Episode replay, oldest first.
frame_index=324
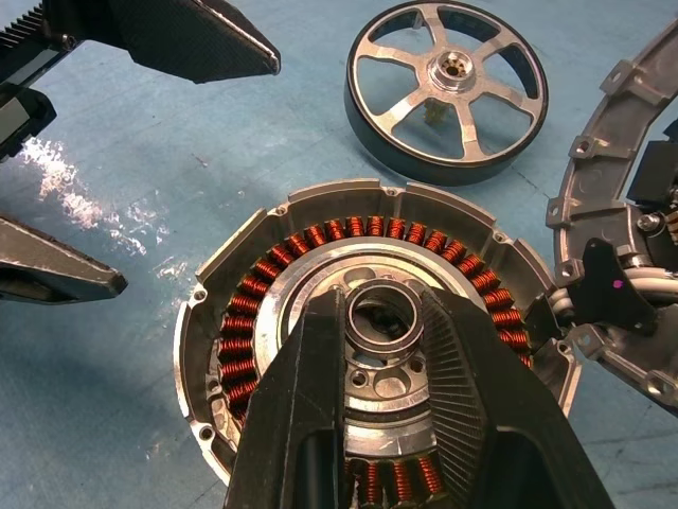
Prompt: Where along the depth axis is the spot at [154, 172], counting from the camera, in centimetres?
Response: 18 cm.

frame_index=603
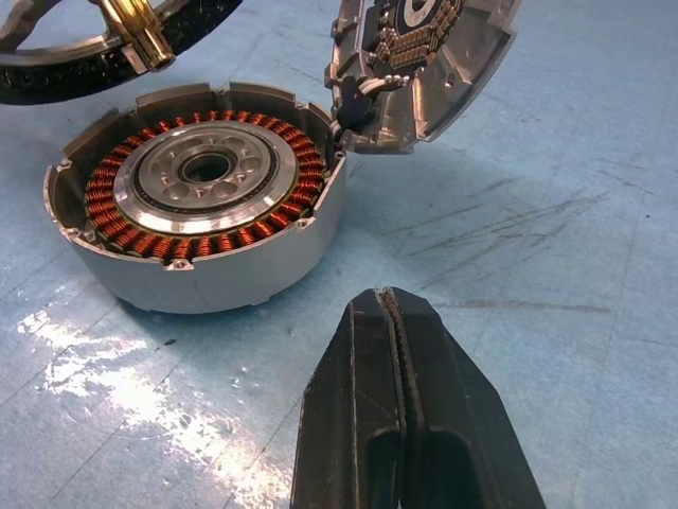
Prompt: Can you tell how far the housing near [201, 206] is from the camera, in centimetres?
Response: 13 cm.

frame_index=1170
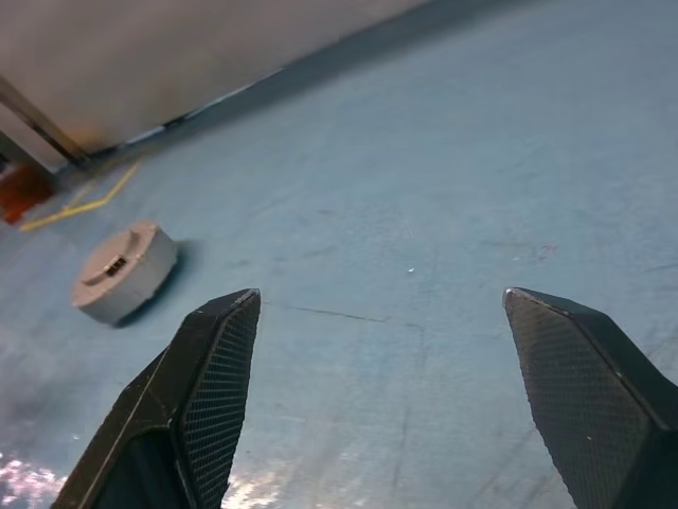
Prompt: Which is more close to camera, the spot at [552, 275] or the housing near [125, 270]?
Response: The spot at [552, 275].

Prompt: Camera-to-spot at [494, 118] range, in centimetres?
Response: 27 cm.

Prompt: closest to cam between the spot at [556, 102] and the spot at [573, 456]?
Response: The spot at [573, 456].

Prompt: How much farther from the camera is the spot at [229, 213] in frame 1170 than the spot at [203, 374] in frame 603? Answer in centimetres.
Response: 25 cm.

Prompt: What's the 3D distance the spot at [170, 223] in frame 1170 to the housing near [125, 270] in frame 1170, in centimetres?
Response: 13 cm.

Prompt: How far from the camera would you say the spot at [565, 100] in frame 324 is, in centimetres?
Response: 20 cm.

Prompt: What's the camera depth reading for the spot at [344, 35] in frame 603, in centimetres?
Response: 15 cm.

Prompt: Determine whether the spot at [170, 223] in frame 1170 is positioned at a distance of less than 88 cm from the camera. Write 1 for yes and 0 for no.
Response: 1

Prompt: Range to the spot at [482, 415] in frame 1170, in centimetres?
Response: 16 cm.

